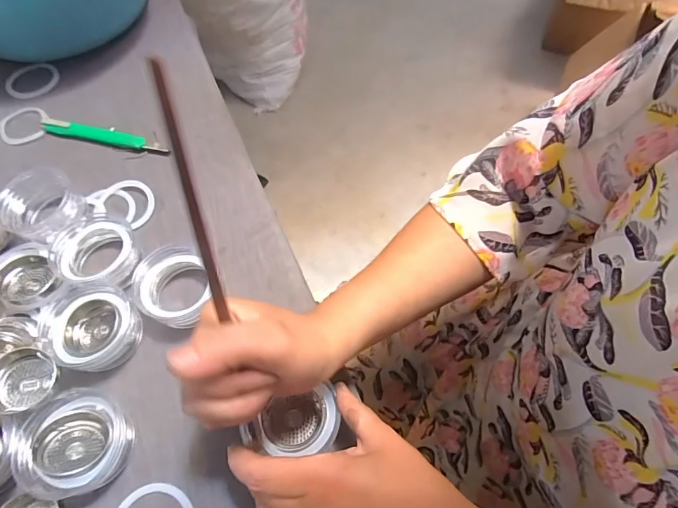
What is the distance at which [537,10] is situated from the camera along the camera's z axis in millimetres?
1890

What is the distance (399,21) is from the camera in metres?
1.838

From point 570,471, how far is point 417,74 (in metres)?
1.556

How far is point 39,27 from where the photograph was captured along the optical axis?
46.0cm

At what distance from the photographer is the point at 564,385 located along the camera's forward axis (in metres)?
0.261

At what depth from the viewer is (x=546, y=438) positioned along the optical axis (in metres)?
0.290

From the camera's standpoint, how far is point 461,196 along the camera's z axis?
11.31 inches

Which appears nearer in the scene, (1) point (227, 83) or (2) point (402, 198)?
(2) point (402, 198)

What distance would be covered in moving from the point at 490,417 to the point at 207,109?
0.454 m

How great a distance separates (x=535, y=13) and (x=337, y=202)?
1.435 meters

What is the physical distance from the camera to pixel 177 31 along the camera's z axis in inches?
21.33

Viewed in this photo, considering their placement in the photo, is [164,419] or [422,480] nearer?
[422,480]

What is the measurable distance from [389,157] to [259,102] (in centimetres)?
50.8

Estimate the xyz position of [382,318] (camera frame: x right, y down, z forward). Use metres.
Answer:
(0.027, 0.040, 0.257)

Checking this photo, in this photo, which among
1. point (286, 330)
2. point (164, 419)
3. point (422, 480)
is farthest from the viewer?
point (164, 419)

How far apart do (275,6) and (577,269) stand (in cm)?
133.5

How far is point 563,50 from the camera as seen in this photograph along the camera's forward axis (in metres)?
1.567

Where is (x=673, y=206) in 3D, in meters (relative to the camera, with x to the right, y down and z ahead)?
(0.160, -0.022, 0.197)

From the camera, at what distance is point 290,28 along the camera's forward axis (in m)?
1.407

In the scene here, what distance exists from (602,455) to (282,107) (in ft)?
4.617

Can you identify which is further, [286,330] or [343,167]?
[343,167]

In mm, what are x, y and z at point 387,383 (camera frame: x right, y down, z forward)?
(56, 150, 470)

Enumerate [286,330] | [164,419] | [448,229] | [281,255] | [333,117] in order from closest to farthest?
[286,330] < [448,229] < [164,419] < [281,255] < [333,117]
